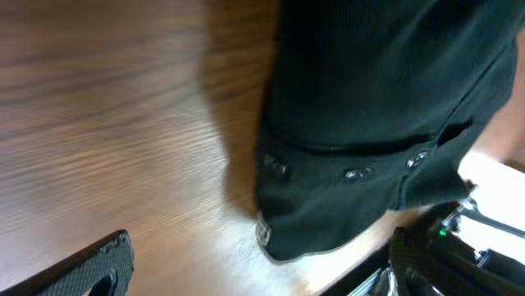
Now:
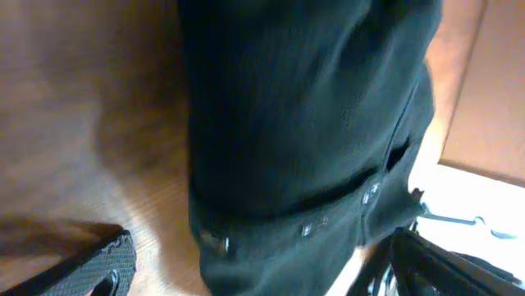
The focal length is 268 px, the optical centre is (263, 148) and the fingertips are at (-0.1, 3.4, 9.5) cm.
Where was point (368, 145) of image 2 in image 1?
[423, 115]
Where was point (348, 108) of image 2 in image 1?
[411, 75]
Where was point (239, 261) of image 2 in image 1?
[290, 184]
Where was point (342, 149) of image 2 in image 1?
[397, 111]
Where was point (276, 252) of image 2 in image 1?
[321, 186]
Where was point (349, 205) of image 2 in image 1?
[392, 164]
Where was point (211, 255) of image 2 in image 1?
[269, 175]
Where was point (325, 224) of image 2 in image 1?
[367, 174]
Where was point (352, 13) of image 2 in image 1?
out of view
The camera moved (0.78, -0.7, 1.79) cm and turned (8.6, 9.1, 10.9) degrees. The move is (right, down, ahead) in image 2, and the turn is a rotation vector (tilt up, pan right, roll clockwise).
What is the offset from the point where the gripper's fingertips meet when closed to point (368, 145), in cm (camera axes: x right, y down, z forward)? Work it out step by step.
Match in image 1: (423, 115)
Lens distortion: small, but the point shifts too little to triangulate reliably
Estimated depth ≈ 11.1 cm
Right of the camera = (x − centre x) × depth / focal length = (368 − 263) × 11.1 / 268 = 4.3 cm
Down from the camera = (y − centre y) × depth / focal length = (145 − 148) × 11.1 / 268 = -0.1 cm
Offset = (right, down, depth) − fingertips = (4.3, -0.1, 11.1) − (-0.1, 3.4, 9.5) = (4.4, -3.5, 1.6) cm
Would the fingertips close on that exact spot? no
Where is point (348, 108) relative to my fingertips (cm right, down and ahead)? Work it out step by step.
Match in image 1: (411, 75)
Lens distortion: small
Without the rotation = (411, 75) rotated by (-8.6, -9.1, -10.9) degrees = (345, 100)
Parallax in y = 100 − 108 = -8 px, too small to triangulate
Estimated depth ≈ 9.7 cm
Right of the camera = (x − centre x) × depth / focal length = (348 − 263) × 9.7 / 268 = 3.1 cm
Down from the camera = (y − centre y) × depth / focal length = (108 − 148) × 9.7 / 268 = -1.4 cm
Offset = (right, down, depth) − fingertips = (3.1, -1.4, 9.7) − (-0.1, 3.4, 9.5) = (3.2, -4.8, 0.2) cm
Would the fingertips close on that exact spot? no
